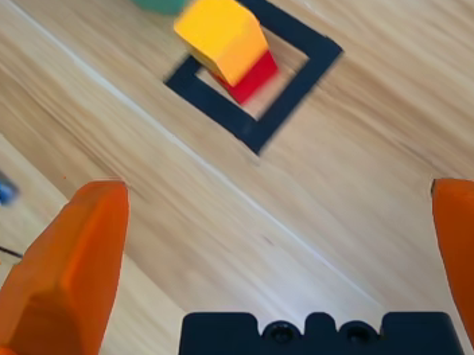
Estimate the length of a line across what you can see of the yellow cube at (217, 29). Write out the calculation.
Real size ≈ 5.6 cm
Edges: (192, 5), (255, 64)
Apparent size = √((255 - 192)² + (64 - 5)²) = 86 px
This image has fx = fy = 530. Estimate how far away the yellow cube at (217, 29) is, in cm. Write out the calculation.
Distance from the camera = focal length × real size / apparent size = 530 × 5.6 / 86 = 34.5 cm
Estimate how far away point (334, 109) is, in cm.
38.3
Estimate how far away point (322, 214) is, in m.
0.367
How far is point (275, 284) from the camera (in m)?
0.362
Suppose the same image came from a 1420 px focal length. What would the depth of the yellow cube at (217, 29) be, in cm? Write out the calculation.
Distance from the camera = focal length × real size / apparent size = 1420 × 5.6 / 86 = 92.5 cm
